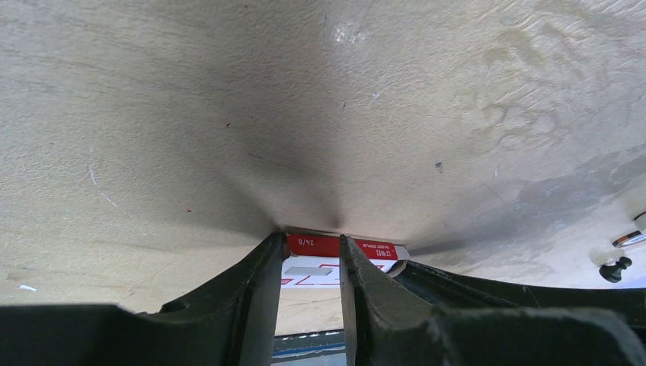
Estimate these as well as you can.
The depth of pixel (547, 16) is 3.2 inches.
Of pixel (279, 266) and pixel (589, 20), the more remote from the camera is pixel (279, 266).
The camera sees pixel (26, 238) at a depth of 4.3 inches.
